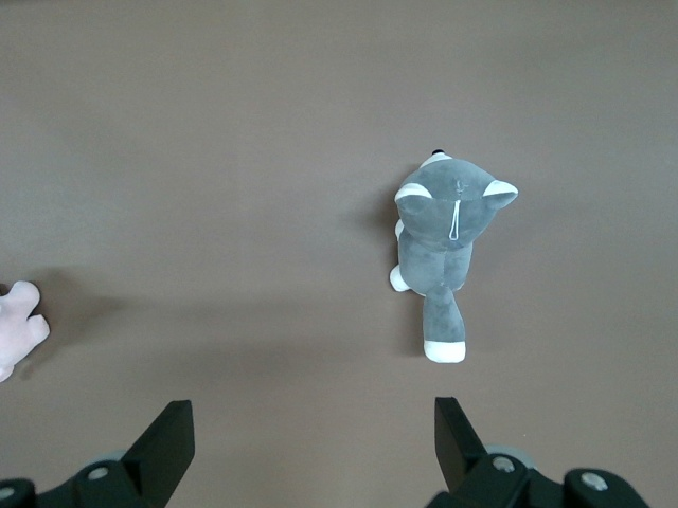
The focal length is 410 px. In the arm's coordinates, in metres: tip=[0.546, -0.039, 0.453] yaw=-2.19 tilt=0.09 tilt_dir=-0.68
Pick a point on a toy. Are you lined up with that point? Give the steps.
Toy: pixel (448, 200)
Where the gripper would land: (330, 286)
Error right in the picture ≈ 0.137 m
Error up in the picture ≈ 0.113 m
Picture right, in the arm's axes = (cos(yaw), sin(yaw)) = (cos(-2.19), sin(-2.19)) = (-0.580, -0.814)
Picture up, in the arm's axes = (-sin(yaw), cos(yaw)) = (0.814, -0.580)
Move = error right × picture right + error up × picture up = 0.137 × (-0.580, -0.814) + 0.113 × (0.814, -0.580) = (0.013, -0.177) m
Goal = tip + move = (0.546, -0.039) + (0.013, -0.177) = (0.559, -0.216) m
Length of the move = √(0.013² + (-0.177)²) = 0.177 m
Lined up (within 0.02 m)? 0.177 ≥ 0.02, so no
